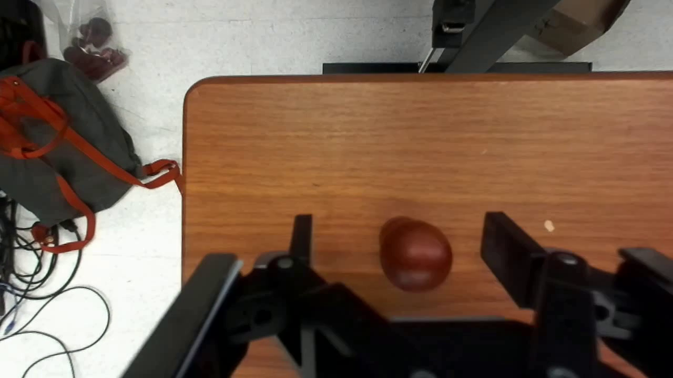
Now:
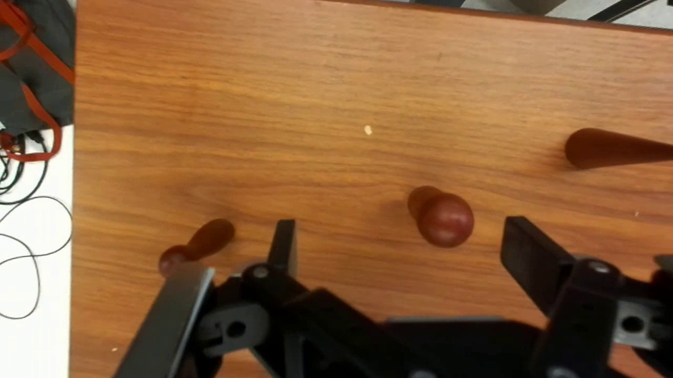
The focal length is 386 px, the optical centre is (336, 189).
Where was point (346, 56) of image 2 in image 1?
[513, 142]
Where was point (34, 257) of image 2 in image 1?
[69, 353]
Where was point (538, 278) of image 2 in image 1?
on the gripper
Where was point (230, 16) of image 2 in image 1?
[367, 110]
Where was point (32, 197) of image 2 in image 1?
[66, 289]
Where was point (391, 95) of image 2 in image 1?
[574, 181]
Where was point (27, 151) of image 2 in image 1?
[61, 241]
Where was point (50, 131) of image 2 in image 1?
[84, 218]
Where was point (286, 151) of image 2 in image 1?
hidden
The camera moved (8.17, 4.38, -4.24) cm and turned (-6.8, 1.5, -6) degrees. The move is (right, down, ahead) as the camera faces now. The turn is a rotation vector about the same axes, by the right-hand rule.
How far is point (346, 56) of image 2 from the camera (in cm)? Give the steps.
Match in image 1: (513, 142)
Lens distortion: small
Without the rotation = (513, 142) rotated by (6.8, -1.5, 6) degrees = (510, 114)
Shift in x = 510 - 346 = 164 px
Pixels from centre = 510 - 336 = 174 px
Depth = (focal length * move right - pixels from centre * move ahead) / shift = (386 * 8.17 - 174 * (-4.24)) / 164 = (3153.62 - (-737.76)) / 164 = 3891.38 / 164 = 23.7 cm
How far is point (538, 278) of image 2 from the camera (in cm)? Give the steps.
Match in image 1: it moves with the camera, so can't triangulate
Estimated depth: about 13.5 cm
